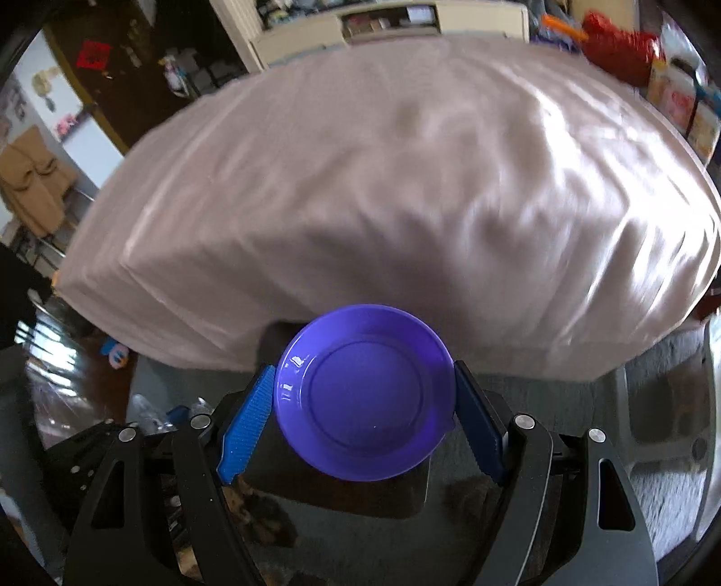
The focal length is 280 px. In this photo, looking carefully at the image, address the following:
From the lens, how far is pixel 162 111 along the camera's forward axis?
1.473 meters

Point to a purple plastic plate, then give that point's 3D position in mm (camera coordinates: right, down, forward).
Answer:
(365, 392), at (3, 41, 114)

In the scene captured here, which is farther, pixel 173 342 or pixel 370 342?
pixel 173 342

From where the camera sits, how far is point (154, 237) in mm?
190

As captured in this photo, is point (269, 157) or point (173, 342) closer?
point (269, 157)

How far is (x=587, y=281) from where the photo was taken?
0.484 feet

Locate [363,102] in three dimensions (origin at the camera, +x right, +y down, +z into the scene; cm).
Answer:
(0.4, -17.7, 20.8)

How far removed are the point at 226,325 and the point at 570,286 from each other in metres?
0.332

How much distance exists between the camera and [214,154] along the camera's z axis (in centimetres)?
23.2

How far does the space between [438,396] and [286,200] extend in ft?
0.445

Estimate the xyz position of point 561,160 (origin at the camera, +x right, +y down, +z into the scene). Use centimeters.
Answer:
(12.7, -8.6, 12.5)

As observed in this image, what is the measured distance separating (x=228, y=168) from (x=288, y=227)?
11.7 cm

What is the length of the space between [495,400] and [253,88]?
52.2 centimetres

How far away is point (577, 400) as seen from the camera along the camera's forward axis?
1.174 ft

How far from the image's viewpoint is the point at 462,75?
0.210 m

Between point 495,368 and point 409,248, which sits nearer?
point 409,248

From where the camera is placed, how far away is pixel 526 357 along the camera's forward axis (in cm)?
25.4

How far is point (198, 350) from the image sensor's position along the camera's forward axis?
1.157 feet
